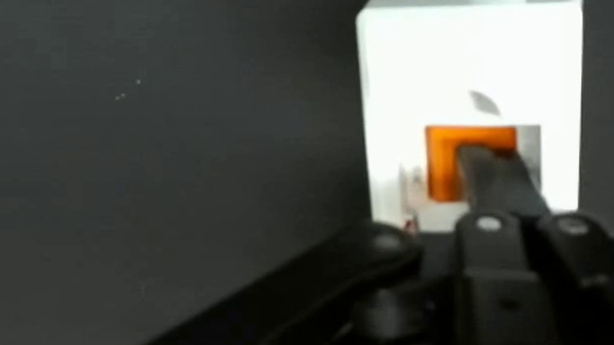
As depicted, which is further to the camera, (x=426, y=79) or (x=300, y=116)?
(x=300, y=116)

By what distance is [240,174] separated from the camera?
23.6cm

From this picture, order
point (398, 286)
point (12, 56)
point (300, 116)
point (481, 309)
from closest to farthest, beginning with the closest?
1. point (481, 309)
2. point (398, 286)
3. point (300, 116)
4. point (12, 56)

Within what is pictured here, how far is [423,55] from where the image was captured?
0.160 metres

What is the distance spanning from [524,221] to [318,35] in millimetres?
95

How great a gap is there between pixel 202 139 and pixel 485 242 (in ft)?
0.433

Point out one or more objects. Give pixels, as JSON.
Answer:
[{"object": "extension cord", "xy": [470, 44]}]

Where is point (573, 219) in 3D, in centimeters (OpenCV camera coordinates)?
(4.7, 0.8, 12.8)

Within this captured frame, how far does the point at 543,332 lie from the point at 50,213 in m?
0.213

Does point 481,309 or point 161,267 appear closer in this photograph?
point 481,309

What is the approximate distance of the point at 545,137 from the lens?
0.162m

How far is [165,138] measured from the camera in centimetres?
23.9

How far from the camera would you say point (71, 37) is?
234mm

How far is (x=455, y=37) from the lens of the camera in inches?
6.18

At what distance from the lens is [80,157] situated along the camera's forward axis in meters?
0.253

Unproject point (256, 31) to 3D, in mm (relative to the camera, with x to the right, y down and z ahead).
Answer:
(-15, -41, 213)

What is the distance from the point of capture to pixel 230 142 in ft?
0.762
